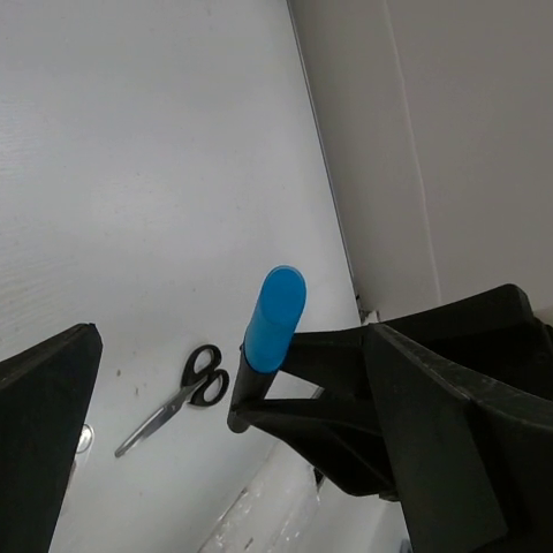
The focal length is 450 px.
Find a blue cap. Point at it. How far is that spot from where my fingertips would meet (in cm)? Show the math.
Where the fingertips would meet: pixel (230, 332), depth: about 14.9 cm
Blue cap: pixel (282, 298), depth: about 15.5 cm
Forward = object depth - fingertip depth = 15.5 - 14.9 = 0.6 cm
Right of the fingertips: about 1.8 cm
Down from the fingertips: about -1.1 cm
Straight-line distance = sqrt(forward^2 + right^2 + down^2) = sqrt(0.6^2 + 1.8^2 + (-1.1)^2) = 2.2 cm
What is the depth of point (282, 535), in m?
0.57
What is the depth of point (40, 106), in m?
0.35
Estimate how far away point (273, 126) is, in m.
0.67
